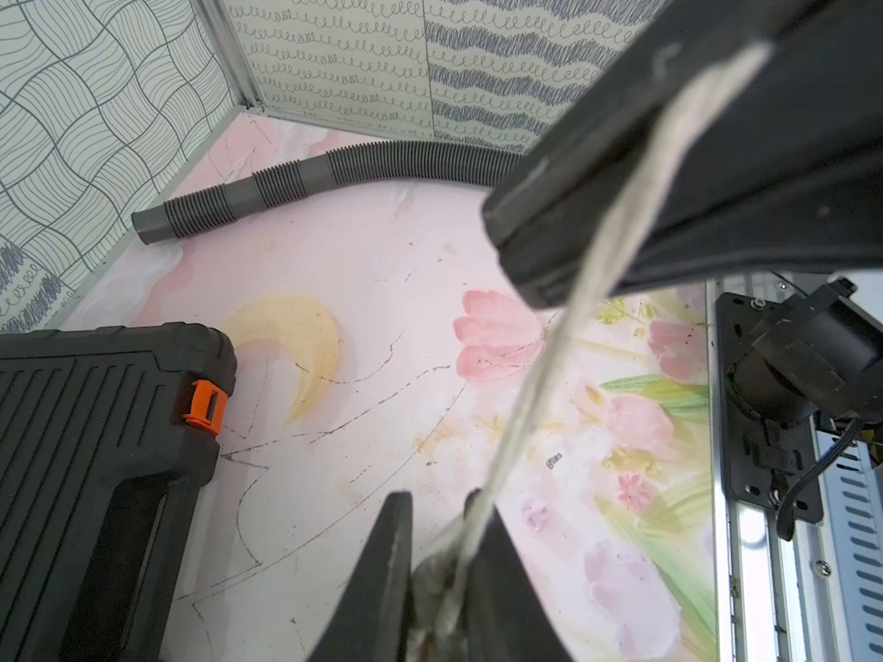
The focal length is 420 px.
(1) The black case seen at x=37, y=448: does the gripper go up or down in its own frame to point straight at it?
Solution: Down
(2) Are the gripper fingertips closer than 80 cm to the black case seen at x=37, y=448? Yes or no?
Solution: Yes
